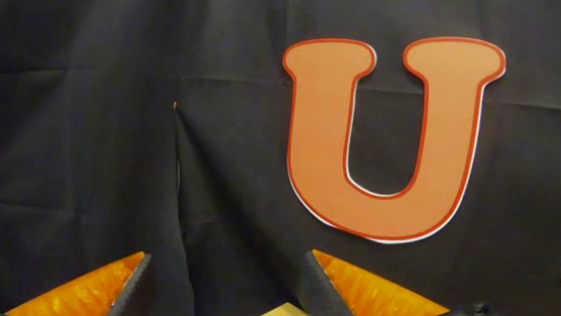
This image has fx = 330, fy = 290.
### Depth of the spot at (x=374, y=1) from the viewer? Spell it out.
Fourteen inches.

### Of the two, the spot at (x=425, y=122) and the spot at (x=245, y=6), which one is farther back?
The spot at (x=245, y=6).

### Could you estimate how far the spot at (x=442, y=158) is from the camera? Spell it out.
Thirteen inches.

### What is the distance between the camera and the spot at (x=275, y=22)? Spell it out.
Eighteen inches.

